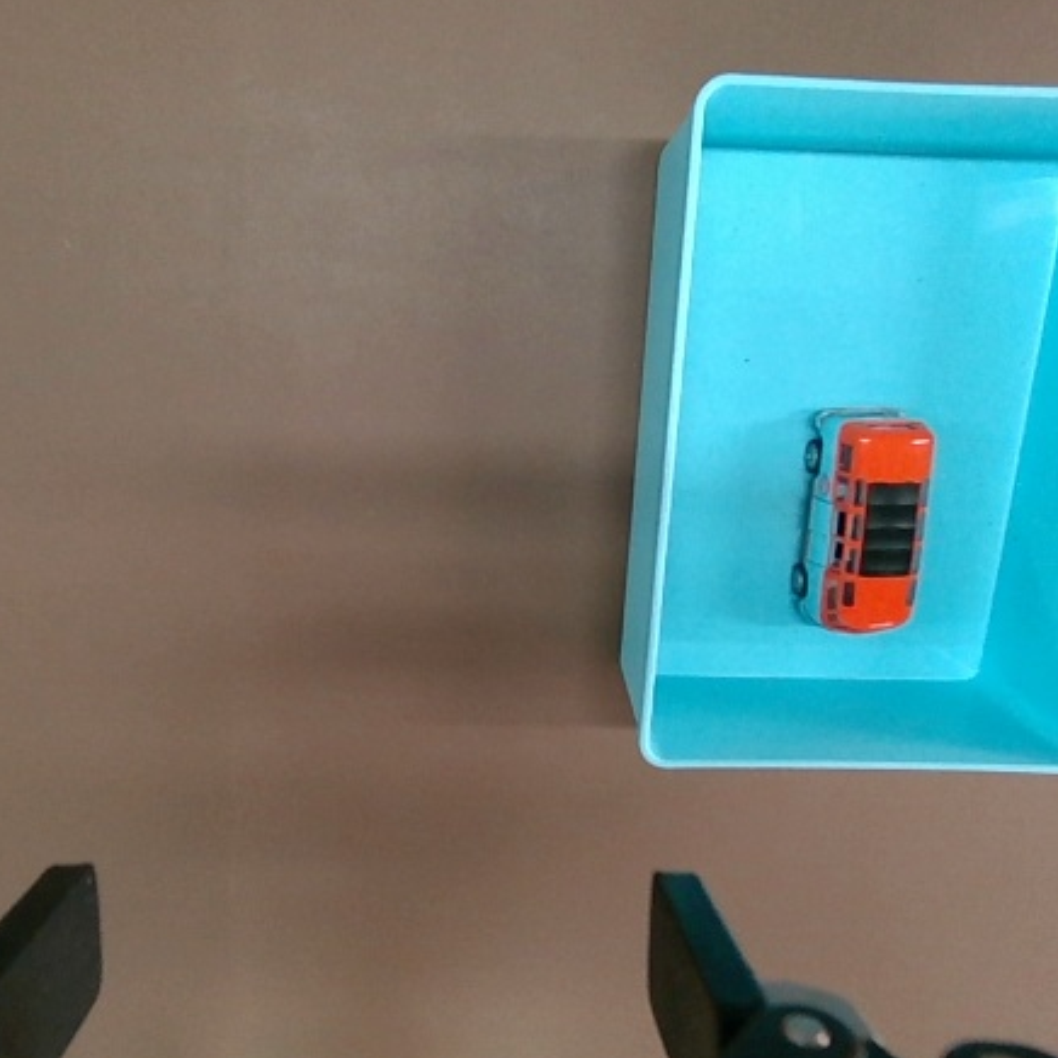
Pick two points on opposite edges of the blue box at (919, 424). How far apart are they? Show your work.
True span: about 32.4 cm
Edge pixels: (907, 767), (932, 85)
Apparent span = sqrt((932 - 907)^2 + (767 - 85)^2) = 682 px
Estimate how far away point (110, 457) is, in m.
0.520
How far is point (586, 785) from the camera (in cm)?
57.4
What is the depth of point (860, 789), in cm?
58.1
